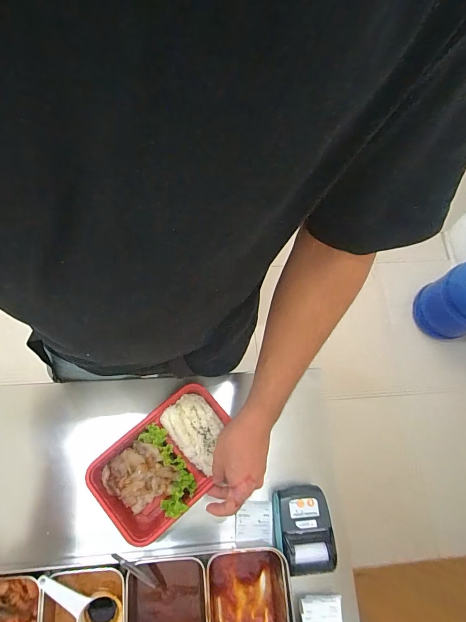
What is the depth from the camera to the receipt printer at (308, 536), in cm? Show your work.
Edge pixels: (297, 484), (309, 575)
Actual size across the view ≈ 13.3 cm
Apparent size = √((309 - 297)² + (575 - 484)²) = 92 px
Focal length ≈ 350 px
Depth = focal length × actual size / apparent size = 350 × 13.3 / 92 = 50.6 cm
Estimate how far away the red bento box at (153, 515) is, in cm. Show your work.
Edge pixels: (106, 515), (227, 414)
Actual size across the view ≈ 23.6 cm
Apparent size = √((227 - 106)² + (515 - 414)²) = 158 px
Depth = focal length × actual size / apparent size = 350 × 23.6 / 158 = 52.3 cm
